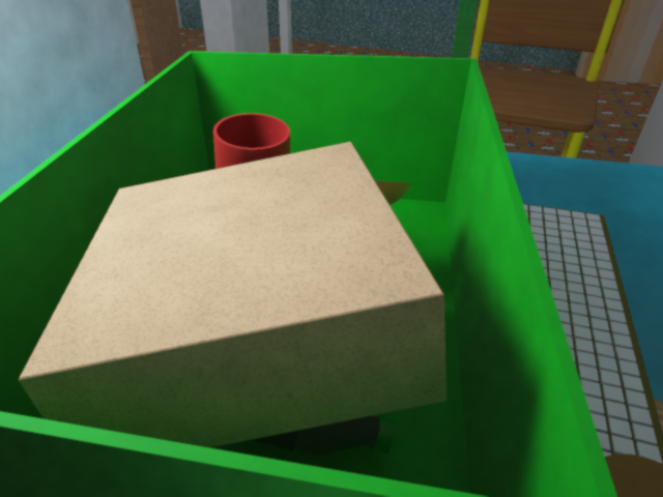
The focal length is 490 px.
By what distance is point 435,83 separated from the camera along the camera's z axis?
682 millimetres

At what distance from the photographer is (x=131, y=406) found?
26.9 cm

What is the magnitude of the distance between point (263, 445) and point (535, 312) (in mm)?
273

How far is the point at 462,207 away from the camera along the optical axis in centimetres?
61.0

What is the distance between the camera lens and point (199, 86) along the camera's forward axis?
0.726 meters

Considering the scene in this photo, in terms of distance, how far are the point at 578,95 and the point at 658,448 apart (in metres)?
1.392

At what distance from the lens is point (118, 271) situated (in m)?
0.327

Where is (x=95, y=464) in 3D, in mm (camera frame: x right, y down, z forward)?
(-108, 100, 219)

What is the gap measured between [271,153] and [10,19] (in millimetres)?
511

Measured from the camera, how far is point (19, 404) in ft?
1.336

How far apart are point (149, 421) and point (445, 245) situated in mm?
505

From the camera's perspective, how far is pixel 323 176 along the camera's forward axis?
0.414m

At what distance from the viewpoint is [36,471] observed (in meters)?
0.234

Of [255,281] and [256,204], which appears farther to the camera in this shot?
[256,204]

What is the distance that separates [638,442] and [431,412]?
0.172 metres

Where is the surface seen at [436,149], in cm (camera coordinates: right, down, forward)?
(15.4, -14.5, 73.8)

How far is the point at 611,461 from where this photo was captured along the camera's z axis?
1.095 feet

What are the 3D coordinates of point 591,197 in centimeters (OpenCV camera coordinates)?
(40.9, -8.1, 81.4)

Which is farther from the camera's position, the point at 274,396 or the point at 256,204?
the point at 256,204

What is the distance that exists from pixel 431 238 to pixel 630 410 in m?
0.315
